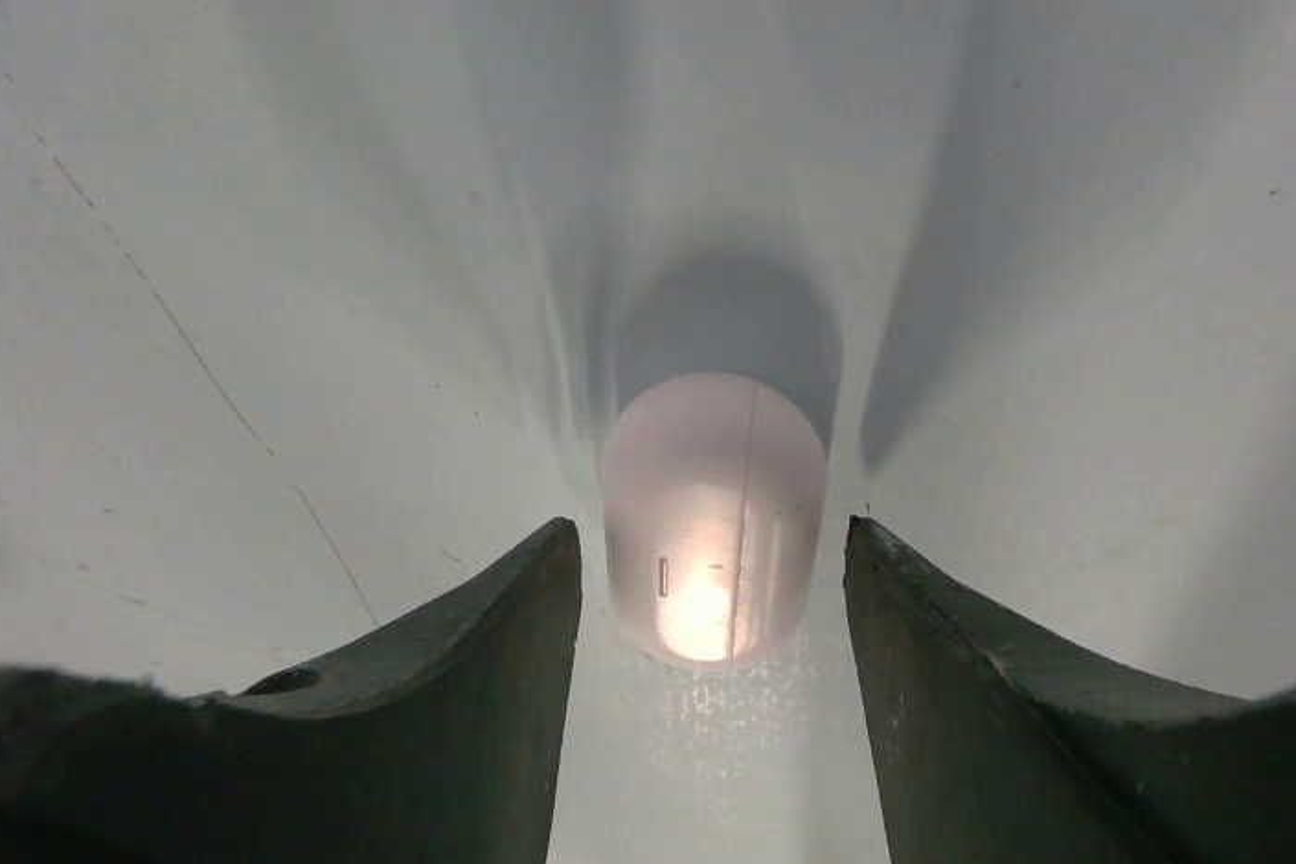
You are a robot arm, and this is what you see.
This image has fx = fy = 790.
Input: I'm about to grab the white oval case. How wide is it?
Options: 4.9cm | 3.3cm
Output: 3.3cm
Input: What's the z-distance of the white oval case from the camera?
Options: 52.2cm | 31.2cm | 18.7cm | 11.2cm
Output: 11.2cm
